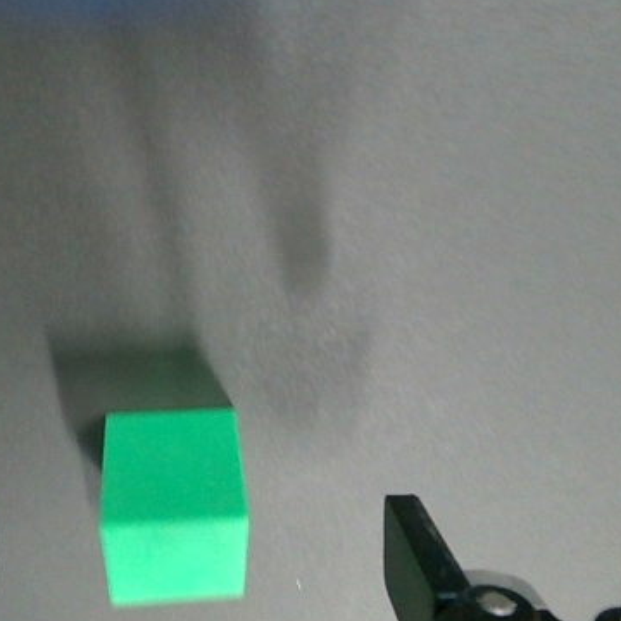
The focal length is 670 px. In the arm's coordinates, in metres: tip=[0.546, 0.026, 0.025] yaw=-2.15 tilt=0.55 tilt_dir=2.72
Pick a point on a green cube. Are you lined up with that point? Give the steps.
Green cube: pixel (175, 506)
Where the gripper would land: (191, 541)
Offset right in the picture ≈ -0.003 m
Offset up in the picture ≈ 0.011 m
Picture right, in the arm's axes = (cos(yaw), sin(yaw)) = (cos(-2.15), sin(-2.15)) = (-0.547, -0.837)
Picture up, in the arm's axes = (-sin(yaw), cos(yaw)) = (0.837, -0.547)
Move = offset right · picture right + offset up · picture up = -0.003 · (-0.547, -0.837) + 0.011 · (0.837, -0.547) = (0.011, -0.004) m
Target = tip + move = (0.546, 0.026) + (0.011, -0.004) = (0.557, 0.022) m
Distance to move = √(0.011² + (-0.004)²) = 0.012 m
Lined up (within 0.02 m)? 0.012 < 0.02, so yes
